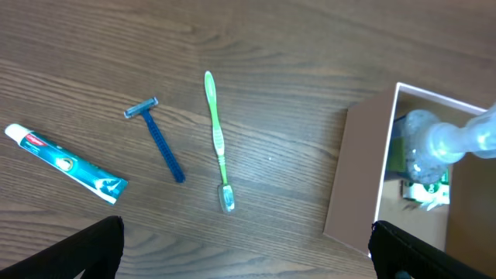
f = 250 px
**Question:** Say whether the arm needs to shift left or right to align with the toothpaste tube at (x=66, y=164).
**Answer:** left

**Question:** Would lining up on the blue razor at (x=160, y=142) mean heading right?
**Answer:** nope

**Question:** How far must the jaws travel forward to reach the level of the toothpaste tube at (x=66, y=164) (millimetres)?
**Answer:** 176

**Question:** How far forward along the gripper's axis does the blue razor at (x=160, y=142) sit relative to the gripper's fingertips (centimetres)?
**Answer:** 21.4

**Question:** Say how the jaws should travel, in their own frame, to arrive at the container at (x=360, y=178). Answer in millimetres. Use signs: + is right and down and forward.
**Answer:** 128, 94, 168

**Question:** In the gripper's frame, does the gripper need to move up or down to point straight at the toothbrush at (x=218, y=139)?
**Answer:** down

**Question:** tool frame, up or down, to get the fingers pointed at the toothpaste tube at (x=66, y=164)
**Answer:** down

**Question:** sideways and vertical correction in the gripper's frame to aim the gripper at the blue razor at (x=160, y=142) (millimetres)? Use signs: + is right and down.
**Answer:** -112, 70

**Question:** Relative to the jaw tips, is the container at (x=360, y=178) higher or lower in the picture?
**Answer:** higher

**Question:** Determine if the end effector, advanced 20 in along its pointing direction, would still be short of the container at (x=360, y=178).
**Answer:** nope

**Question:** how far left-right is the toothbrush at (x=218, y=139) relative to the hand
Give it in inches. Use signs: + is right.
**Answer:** -1.6

